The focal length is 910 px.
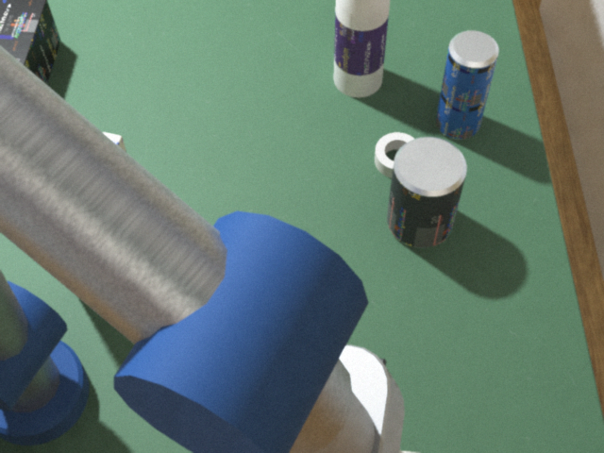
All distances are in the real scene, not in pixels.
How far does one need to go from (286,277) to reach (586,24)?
1564mm

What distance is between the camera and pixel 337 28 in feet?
3.408

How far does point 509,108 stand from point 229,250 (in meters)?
0.783

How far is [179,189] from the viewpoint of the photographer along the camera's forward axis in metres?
1.046

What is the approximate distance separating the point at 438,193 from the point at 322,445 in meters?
0.506

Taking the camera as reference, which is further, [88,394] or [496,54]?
[496,54]

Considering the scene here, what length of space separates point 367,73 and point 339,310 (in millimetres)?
724

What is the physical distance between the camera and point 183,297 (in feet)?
1.218

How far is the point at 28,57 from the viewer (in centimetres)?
106.1

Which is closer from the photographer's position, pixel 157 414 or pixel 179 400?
pixel 179 400

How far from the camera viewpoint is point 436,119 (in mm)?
1081

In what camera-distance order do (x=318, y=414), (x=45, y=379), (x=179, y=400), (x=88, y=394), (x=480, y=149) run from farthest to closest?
(x=480, y=149) → (x=88, y=394) → (x=45, y=379) → (x=318, y=414) → (x=179, y=400)

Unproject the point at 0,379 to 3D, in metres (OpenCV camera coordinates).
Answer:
(-0.254, 0.129, 0.769)

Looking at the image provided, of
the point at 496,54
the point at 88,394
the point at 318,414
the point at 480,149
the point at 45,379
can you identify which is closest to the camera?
the point at 318,414

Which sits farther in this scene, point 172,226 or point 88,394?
point 88,394

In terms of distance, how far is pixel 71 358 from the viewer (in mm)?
901

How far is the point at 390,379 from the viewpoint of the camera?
52.2 cm

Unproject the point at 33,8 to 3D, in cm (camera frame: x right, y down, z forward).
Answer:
(-32.2, -26.2, 109.6)

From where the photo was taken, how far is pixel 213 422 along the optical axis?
1.178ft

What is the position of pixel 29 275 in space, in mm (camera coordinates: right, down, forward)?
(-295, 53, 990)

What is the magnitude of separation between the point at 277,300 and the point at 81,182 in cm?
9.3

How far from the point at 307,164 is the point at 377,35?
16.7 centimetres

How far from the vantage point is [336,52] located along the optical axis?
42.24 inches
